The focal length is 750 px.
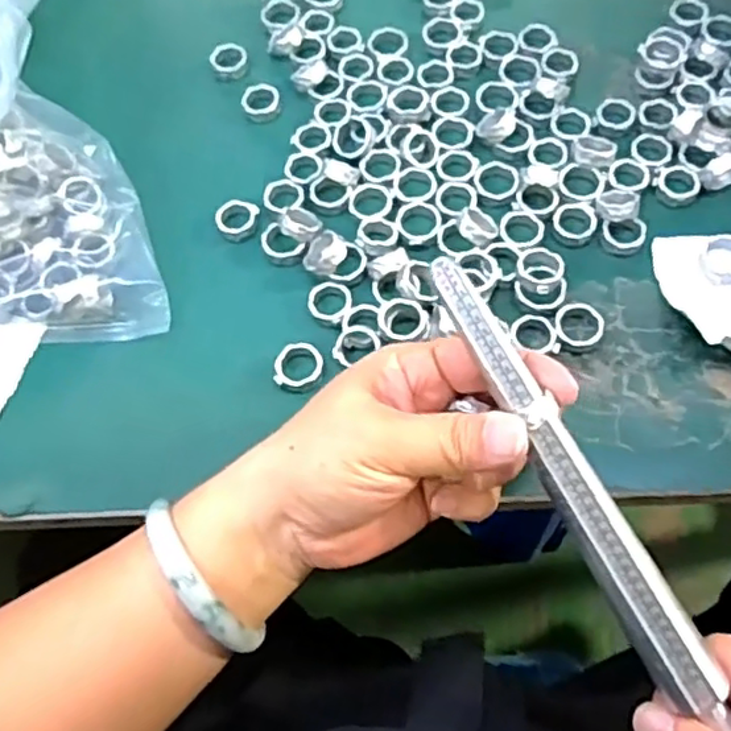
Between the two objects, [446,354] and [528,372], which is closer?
[528,372]

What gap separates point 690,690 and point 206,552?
17.8 centimetres

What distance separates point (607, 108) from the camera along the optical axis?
0.398 metres

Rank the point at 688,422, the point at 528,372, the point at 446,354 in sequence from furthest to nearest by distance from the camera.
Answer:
the point at 688,422
the point at 446,354
the point at 528,372

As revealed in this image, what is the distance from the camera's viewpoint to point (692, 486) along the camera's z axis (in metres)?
0.319

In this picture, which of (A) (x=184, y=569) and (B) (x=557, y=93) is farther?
(B) (x=557, y=93)

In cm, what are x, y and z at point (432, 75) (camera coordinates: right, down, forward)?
(3.7, -16.1, 41.9)

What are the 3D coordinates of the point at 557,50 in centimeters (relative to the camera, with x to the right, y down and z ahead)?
(10.6, -17.4, 41.7)

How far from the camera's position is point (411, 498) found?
295 millimetres

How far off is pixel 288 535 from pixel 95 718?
9.1 centimetres

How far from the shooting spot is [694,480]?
1.047 ft

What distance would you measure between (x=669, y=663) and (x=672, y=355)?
5.49 inches

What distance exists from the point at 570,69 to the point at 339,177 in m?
0.144

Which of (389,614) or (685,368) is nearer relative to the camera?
(685,368)

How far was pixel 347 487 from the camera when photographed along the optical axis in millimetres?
259

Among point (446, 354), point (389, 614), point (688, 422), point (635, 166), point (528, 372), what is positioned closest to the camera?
point (528, 372)

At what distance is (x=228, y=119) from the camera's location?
0.420 metres

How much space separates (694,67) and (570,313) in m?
0.163

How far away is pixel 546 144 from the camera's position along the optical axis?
1.288 ft

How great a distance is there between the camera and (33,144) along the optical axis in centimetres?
38.4

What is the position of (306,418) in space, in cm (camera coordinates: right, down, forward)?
(-2.2, 2.0, 27.8)

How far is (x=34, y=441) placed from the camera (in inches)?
13.99

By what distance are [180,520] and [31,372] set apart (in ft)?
0.442
